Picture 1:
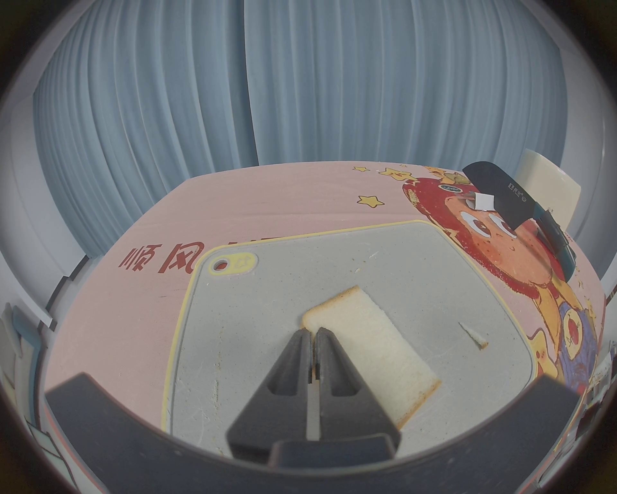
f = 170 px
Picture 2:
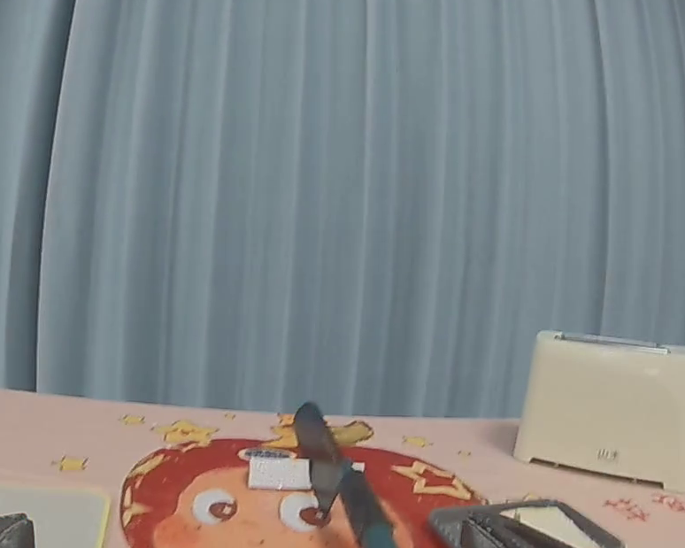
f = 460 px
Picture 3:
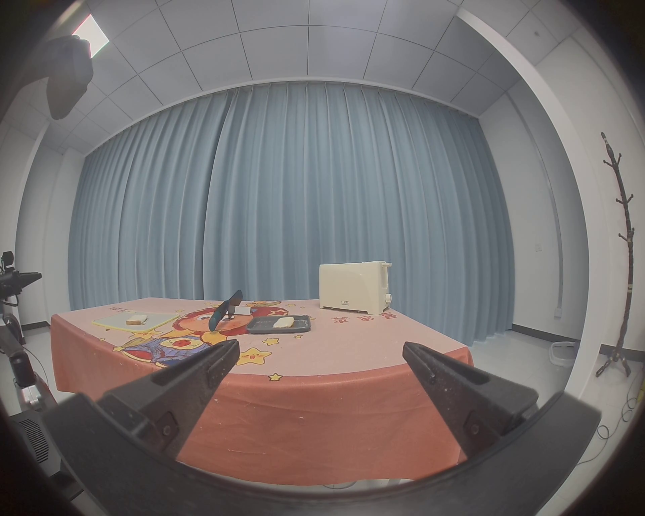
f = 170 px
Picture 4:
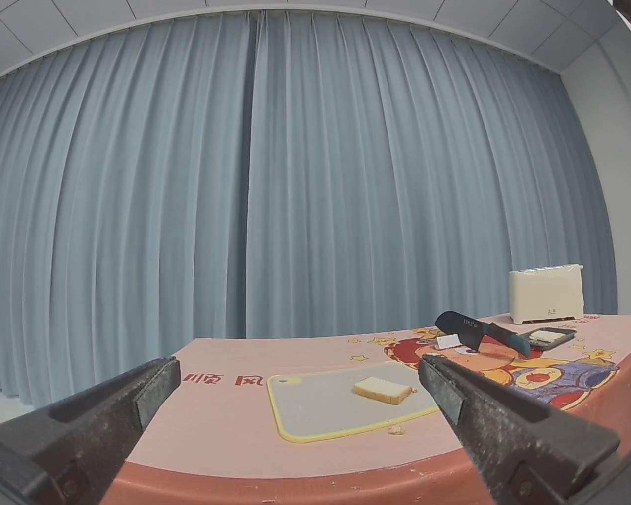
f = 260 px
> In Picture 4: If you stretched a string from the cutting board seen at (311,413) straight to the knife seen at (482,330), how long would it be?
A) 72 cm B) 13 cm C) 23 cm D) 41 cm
D)
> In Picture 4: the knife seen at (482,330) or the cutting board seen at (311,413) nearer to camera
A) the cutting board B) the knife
A)
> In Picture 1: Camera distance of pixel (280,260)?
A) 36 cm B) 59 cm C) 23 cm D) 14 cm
D)
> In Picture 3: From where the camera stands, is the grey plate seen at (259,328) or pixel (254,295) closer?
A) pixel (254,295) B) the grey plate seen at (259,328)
B)
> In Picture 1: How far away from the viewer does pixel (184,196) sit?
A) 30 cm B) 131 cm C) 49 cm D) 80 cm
A)
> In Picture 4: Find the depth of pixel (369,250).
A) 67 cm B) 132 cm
B)
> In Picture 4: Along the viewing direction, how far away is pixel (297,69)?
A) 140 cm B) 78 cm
A)
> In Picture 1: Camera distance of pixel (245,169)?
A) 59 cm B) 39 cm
B)
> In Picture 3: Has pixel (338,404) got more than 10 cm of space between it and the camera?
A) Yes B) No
A)
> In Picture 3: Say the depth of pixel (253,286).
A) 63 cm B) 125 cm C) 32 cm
B)
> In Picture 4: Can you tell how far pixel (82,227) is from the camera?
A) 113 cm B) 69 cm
A)
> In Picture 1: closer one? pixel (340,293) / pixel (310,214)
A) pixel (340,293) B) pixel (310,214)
A)
